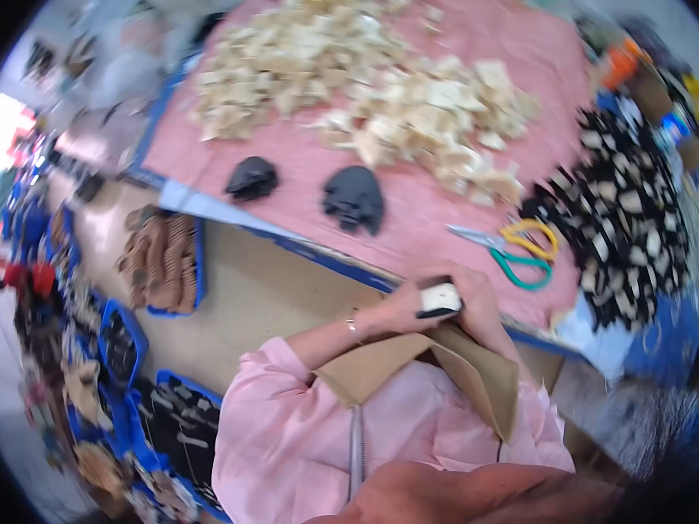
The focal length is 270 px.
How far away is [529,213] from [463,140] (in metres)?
0.160

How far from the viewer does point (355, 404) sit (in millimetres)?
214

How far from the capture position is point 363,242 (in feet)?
1.372

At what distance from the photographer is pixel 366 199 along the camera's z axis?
0.379 metres

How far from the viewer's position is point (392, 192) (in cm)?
41.0

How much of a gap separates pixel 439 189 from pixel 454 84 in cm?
17.2

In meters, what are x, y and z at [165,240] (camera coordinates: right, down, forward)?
(-0.785, -0.089, 0.939)

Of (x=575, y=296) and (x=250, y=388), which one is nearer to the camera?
(x=250, y=388)

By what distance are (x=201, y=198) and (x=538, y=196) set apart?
62.5cm

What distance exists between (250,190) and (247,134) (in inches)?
5.58

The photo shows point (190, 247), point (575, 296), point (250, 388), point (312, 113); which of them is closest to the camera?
point (250, 388)

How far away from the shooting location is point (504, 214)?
1.212 feet

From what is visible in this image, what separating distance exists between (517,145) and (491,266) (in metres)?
0.222

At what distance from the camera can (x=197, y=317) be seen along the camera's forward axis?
1.186 meters

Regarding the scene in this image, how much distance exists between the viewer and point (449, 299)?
28.1 centimetres

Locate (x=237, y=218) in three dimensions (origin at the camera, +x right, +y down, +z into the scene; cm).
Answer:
(-21.0, -8.1, 46.6)

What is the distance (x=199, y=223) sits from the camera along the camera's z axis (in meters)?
1.068

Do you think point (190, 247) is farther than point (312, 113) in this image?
Yes

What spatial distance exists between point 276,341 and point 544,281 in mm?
433

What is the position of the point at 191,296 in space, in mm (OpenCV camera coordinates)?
(-706, 152, 1037)

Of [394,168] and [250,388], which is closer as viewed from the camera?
[250,388]

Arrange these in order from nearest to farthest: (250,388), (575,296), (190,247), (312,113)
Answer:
(250,388) < (575,296) < (312,113) < (190,247)

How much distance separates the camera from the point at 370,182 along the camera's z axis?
14.96 inches
